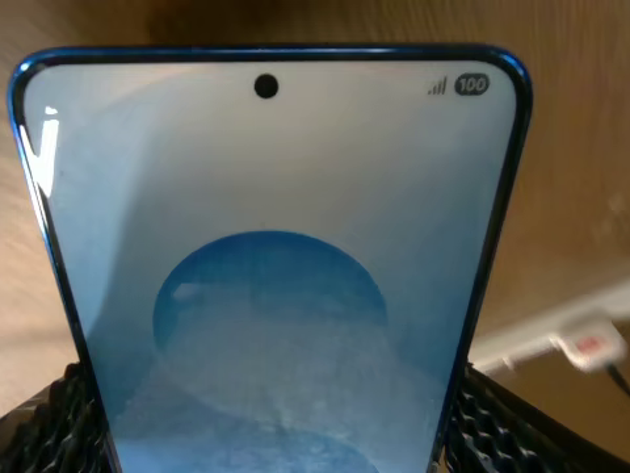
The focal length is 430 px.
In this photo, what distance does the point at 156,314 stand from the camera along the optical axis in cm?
7.6

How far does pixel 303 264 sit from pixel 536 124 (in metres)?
0.12

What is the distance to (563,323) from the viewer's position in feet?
1.53

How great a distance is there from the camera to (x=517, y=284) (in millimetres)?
330

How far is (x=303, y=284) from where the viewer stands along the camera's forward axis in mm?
76

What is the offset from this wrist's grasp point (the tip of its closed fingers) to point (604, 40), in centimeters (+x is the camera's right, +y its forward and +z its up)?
(9.2, 3.4, 9.0)

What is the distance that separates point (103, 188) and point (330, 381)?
5.6 cm

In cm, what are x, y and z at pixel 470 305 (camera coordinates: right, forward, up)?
(2.8, 7.9, -1.2)

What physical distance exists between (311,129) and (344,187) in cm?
1.0

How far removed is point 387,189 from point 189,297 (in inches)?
1.54

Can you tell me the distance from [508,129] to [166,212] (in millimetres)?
54

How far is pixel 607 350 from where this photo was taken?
1.417 feet

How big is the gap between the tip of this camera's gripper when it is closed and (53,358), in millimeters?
145

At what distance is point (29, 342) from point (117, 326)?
0.407ft

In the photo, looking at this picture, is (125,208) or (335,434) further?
(335,434)

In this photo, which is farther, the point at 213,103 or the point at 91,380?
the point at 91,380

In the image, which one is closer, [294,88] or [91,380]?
[294,88]

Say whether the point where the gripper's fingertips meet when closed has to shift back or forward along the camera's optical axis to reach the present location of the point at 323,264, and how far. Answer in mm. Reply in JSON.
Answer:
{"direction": "back", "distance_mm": 21}

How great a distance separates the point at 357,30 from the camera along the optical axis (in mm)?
97

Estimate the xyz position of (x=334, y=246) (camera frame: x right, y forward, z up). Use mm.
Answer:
(3, 72, -2)

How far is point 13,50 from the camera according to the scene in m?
0.07

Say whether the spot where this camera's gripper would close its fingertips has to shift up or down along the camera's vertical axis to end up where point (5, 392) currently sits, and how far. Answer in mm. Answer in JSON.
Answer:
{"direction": "down", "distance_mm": 45}

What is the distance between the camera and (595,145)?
181 millimetres

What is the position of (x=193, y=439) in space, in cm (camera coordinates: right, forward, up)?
(-2.6, 9.0, -4.4)

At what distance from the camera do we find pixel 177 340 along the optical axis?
0.08 metres
